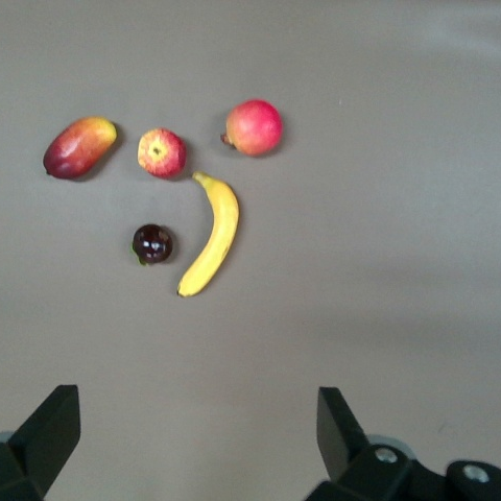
side offset the dark round fruit (mm) ... left by 95
the dark round fruit depth value (mm) ... 592
measured fingertip distance to the banana (mm) ... 441
